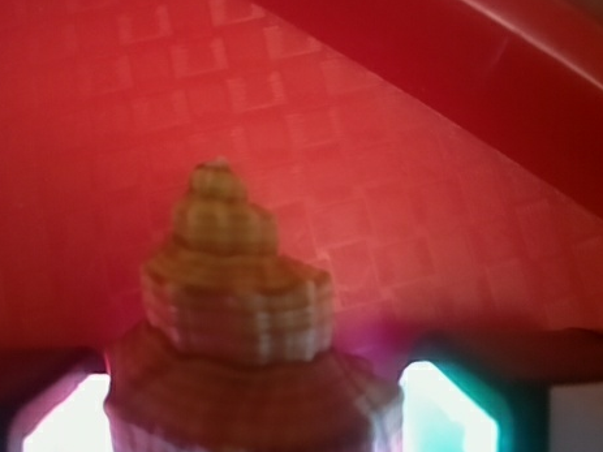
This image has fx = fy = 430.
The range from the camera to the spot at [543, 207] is 84 millimetres.
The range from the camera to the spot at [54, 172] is 72 millimetres.
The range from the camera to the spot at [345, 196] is 79 millimetres.
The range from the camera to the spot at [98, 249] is 72 millimetres.
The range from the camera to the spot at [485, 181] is 83 millimetres.
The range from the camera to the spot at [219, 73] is 77 millimetres.
